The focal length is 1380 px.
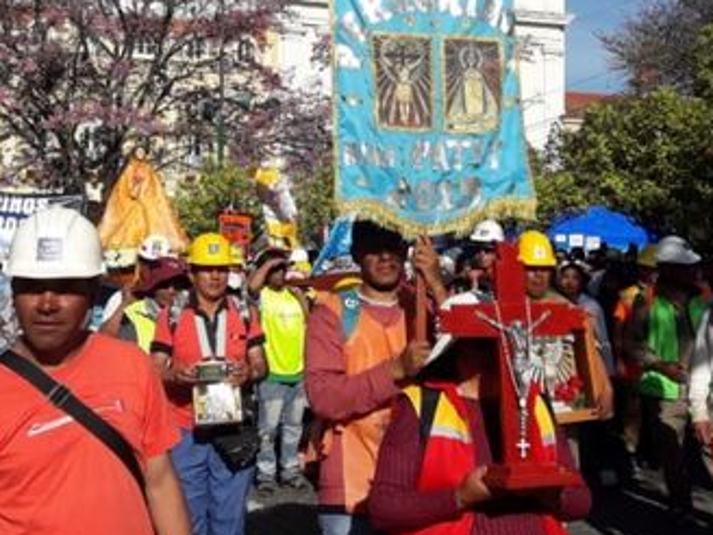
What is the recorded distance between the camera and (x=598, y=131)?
1143 inches

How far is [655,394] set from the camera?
10.1m

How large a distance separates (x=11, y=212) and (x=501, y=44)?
11.0m

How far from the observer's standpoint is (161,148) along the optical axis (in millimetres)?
34934

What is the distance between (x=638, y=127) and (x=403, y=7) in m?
21.5

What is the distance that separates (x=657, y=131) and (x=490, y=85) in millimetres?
20934

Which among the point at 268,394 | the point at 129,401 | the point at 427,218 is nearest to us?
the point at 129,401

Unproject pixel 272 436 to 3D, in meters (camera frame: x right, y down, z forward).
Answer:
(-0.69, 1.39, 11.62)

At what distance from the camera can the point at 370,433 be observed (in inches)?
200

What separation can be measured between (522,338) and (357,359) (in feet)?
5.16

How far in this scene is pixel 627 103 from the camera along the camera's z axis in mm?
30960

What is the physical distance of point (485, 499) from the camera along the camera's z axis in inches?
137

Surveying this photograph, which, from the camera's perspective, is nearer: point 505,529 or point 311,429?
point 505,529

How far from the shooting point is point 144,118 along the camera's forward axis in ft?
99.8

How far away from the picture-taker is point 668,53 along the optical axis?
121 feet

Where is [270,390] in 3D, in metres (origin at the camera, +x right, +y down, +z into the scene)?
(-0.70, 1.00, 11.45)

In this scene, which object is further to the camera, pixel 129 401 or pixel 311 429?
pixel 311 429

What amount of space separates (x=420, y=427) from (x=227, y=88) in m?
29.9

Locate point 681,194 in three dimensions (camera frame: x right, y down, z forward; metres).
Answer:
(6.31, -1.42, 26.77)

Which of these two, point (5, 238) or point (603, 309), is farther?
point (5, 238)

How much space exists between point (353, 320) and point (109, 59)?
27.4 meters

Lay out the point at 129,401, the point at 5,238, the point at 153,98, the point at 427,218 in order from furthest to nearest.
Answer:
the point at 153,98, the point at 5,238, the point at 427,218, the point at 129,401

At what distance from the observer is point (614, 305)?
13.3 metres
